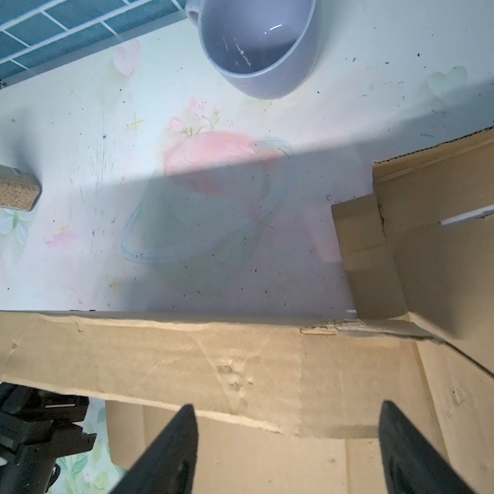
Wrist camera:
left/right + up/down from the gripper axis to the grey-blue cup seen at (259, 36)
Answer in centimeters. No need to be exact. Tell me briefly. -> Go 2 centimeters to the left and 16 centimeters up.
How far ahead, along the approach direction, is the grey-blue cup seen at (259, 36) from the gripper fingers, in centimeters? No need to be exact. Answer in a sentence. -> The axial distance from the jaws to the grey-blue cup seen at (259, 36) is 33 centimeters.
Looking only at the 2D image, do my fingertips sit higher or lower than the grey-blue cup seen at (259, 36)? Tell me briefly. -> In the 2D image, the fingertips appear lower than the grey-blue cup seen at (259, 36).
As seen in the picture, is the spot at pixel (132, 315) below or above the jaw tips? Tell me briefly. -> The spot at pixel (132, 315) appears above the jaw tips in the picture.
